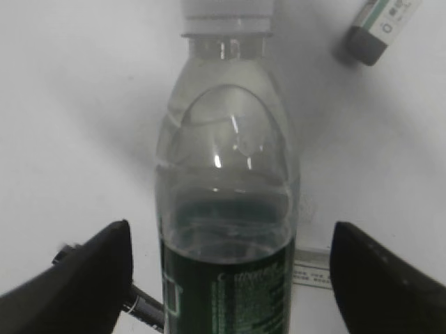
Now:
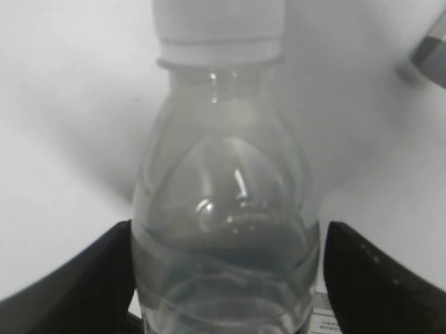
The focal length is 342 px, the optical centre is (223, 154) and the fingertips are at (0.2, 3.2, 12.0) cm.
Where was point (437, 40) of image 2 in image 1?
[358, 27]
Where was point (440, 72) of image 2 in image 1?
[363, 51]
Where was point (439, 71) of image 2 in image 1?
[362, 50]
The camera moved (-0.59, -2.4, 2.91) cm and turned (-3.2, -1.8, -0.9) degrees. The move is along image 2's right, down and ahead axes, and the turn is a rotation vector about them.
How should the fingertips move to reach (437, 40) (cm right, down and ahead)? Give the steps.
In image 1: (358, 27)
Lens distortion: small
Corrected for the turn = (358, 27) rotated by (3.2, 1.8, 0.9) degrees = (376, 5)
Shift in x = 376 - 437 = -61 px
Pixels from centre = 376 - 223 = 153 px
Depth = (focal length * move right - pixels from centre * move ahead) / shift = (342 * (-0.59) - 153 * 2.91) / (-61) = (-201.78 - 445.23) / (-61) = -647.01 / (-61) = 10.6 cm
Right of the camera = (x - centre x) * depth / focal length = (437 - 223) * 10.6 / 342 = 6.6 cm
Down from the camera = (y - centre y) * depth / focal length = (40 - 154) * 10.6 / 342 = -3.5 cm
Offset = (right, down, depth) - fingertips = (6.6, -3.5, 10.6) - (0.2, 3.2, 12.0) = (6.4, -6.7, -1.4) cm
Would closing now pinch that exact spot? no
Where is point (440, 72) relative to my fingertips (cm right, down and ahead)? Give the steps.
In image 1: (363, 51)
Lens distortion: small
Corrected for the turn = (363, 51) rotated by (3.2, 1.8, 0.9) degrees = (380, 31)
Shift in x = 380 - 440 = -60 px
Pixels from centre = 380 - 223 = 157 px
Depth = (focal length * move right - pixels from centre * move ahead) / shift = (342 * (-0.59) - 157 * 2.91) / (-60) = (-201.78 - 456.87) / (-60) = -658.65 / (-60) = 11.0 cm
Right of the camera = (x - centre x) * depth / focal length = (440 - 223) * 11.0 / 342 = 7.0 cm
Down from the camera = (y - centre y) * depth / focal length = (72 - 154) * 11.0 / 342 = -2.6 cm
Offset = (right, down, depth) - fingertips = (7.0, -2.6, 11.0) - (0.2, 3.2, 12.0) = (6.8, -5.8, -1.0) cm
Would closing now pinch that exact spot? no
